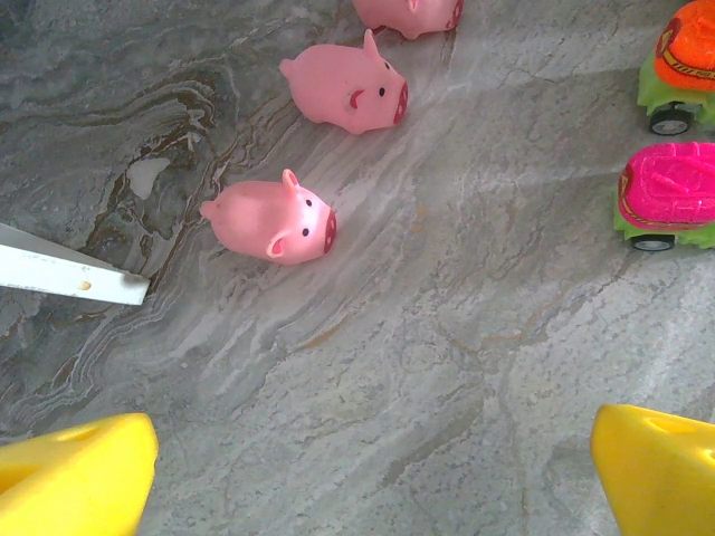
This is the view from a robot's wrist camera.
Depth aside, aligning with the white shelf leg at column 38, row 265 needs a move of 4.1 inches to the left and 0.6 inches up.
In this image, the pink-topped car at column 666, row 183 sits on the gripper's right.
To aim directly at the pink-topped car at column 666, row 183, the end effector must shift, in its own camera frame, up.
The gripper's remaining advance to be level with the white shelf leg at column 38, row 265 is 2.1 inches.
